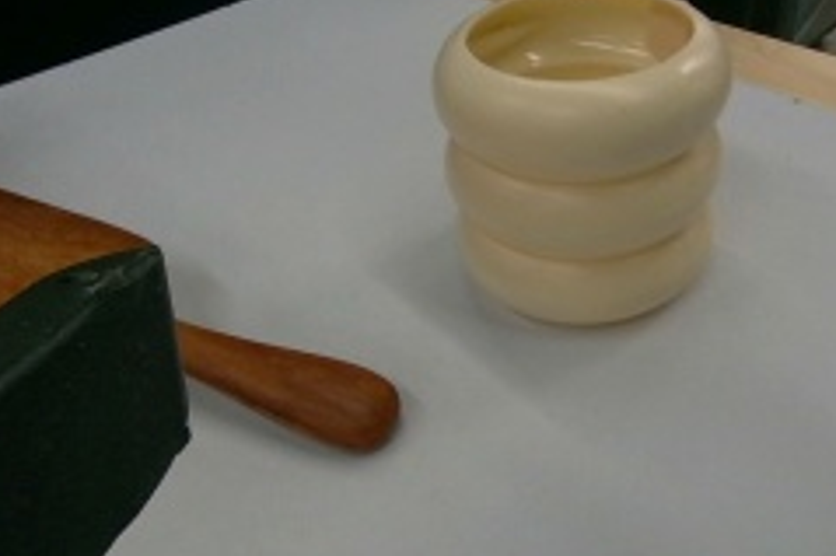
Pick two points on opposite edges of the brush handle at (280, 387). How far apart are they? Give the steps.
Actual span ≈ 2.4 cm
Edge pixels: (271, 417), (293, 351)
Span in pixels = sqrt((293 - 271)^2 + (417 - 351)^2) = 70 px
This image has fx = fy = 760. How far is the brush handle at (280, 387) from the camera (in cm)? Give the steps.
Distance from the camera = focal length * actual span / span in pixels = 760 * 2.4 / 70 = 26.1 cm
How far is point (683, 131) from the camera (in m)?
0.241
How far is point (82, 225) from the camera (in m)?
0.300
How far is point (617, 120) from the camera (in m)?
0.232
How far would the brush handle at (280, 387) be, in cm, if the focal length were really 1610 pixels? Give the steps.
Distance from the camera = focal length * actual span / span in pixels = 1610 * 2.4 / 70 = 55.2 cm
